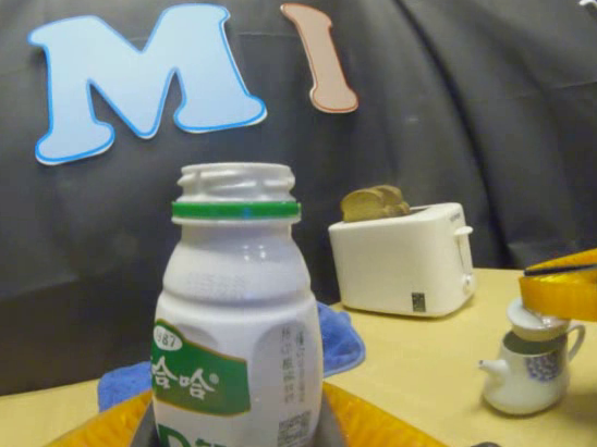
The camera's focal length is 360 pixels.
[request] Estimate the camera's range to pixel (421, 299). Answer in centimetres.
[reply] 49.3 centimetres
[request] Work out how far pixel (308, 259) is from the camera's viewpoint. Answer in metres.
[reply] 0.650 metres
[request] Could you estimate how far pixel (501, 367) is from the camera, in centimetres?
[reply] 22.3 centimetres
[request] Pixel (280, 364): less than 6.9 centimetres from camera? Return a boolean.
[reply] false
